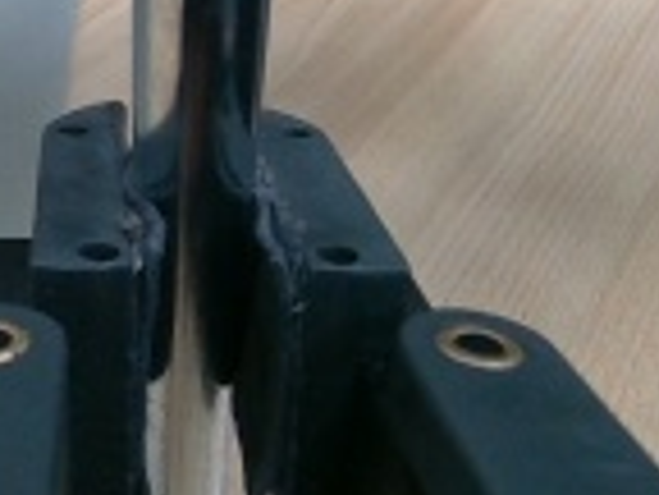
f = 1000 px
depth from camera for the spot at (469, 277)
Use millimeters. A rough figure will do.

The spot at (469, 277) appears at a camera distance of 222 mm.

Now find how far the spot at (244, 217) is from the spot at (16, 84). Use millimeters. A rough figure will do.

The distance from the spot at (16, 84) to the spot at (244, 217) is 185 mm.

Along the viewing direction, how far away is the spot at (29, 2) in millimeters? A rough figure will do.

In this image, the depth of the spot at (29, 2) is roughly 286 mm.

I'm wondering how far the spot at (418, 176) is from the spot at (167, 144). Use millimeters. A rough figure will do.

The distance separating the spot at (167, 144) and the spot at (418, 176) is roughly 165 mm.

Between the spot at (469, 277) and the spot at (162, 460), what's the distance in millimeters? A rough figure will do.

The distance from the spot at (469, 277) to the spot at (162, 460) is 130 mm.

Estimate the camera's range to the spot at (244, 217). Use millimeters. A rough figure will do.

The spot at (244, 217) appears at a camera distance of 90 mm.

